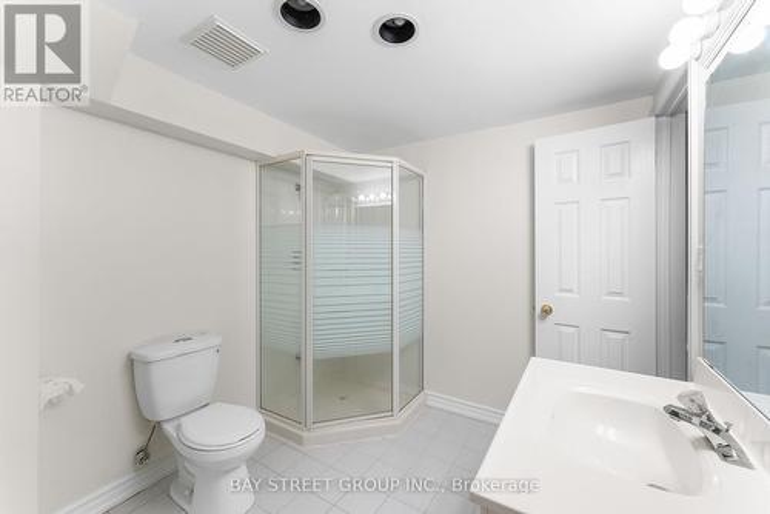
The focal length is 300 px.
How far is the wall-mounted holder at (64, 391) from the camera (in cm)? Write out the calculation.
Opposite edges: (39, 399), (84, 384)
Real size ~ 20.0 cm
Apparent size = sqrt((84 - 39)**2 + (399 - 384)**2) = 47 px
Depth = focal length * real size / apparent size = 300 * 20.0 / 47 = 127.7 cm
